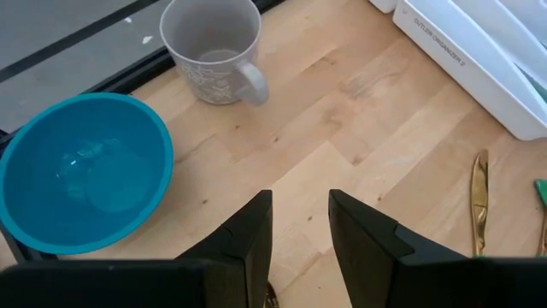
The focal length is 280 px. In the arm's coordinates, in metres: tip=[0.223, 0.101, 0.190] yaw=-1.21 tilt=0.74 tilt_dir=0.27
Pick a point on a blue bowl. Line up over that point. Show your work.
Blue bowl: at (81, 174)
Where the gripper would land: (269, 245)
Error right in the picture ≈ -0.207 m
Error up in the picture ≈ 0.069 m
Picture right, in the arm's axes = (cos(yaw), sin(yaw)) = (cos(-1.21), sin(-1.21)) = (0.353, -0.936)
Picture up, in the arm's axes = (-sin(yaw), cos(yaw)) = (0.936, 0.353)
Move = error right · picture right + error up · picture up = -0.207 · (0.353, -0.936) + 0.069 · (0.936, 0.353) = (-0.008, 0.218) m
Goal = tip + move = (0.223, 0.101) + (-0.008, 0.218) = (0.215, 0.319) m
Length of the move = √((-0.008)² + 0.218²) = 0.218 m
Already lined up (within 0.02 m)? 0.218 ≥ 0.02, so no
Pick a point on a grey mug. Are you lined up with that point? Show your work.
Grey mug: at (214, 47)
Where the gripper would land: (269, 245)
Error right in the picture ≈ -0.077 m
Error up in the picture ≈ 0.245 m
Picture right, in the arm's axes = (cos(yaw), sin(yaw)) = (cos(-1.21), sin(-1.21)) = (0.353, -0.936)
Picture up, in the arm's axes = (-sin(yaw), cos(yaw)) = (0.936, 0.353)
Move = error right · picture right + error up · picture up = -0.077 · (0.353, -0.936) + 0.245 · (0.936, 0.353) = (0.202, 0.159) m
Goal = tip + move = (0.223, 0.101) + (0.202, 0.159) = (0.425, 0.260) m
Length of the move = √(0.202² + 0.159²) = 0.257 m
Lined up (within 0.02 m)? 0.257 ≥ 0.02, so no
